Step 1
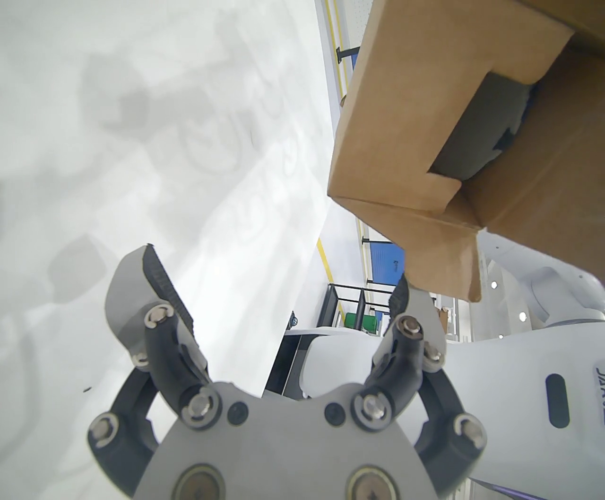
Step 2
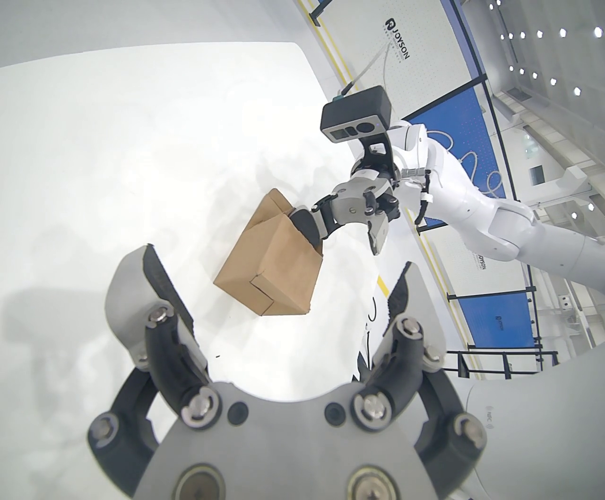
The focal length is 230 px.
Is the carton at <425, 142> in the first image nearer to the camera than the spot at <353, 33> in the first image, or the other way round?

the carton at <425, 142> in the first image

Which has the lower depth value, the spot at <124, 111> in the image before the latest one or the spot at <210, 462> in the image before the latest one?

the spot at <210, 462> in the image before the latest one

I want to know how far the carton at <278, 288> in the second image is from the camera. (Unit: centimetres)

~23 centimeters

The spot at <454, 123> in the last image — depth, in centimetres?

~230 centimeters

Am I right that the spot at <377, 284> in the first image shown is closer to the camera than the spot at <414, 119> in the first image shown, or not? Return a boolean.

false

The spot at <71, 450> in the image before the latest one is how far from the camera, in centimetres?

~12 centimeters

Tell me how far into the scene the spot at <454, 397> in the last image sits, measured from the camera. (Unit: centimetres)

~7 centimeters

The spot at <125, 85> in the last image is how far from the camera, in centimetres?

~22 centimeters

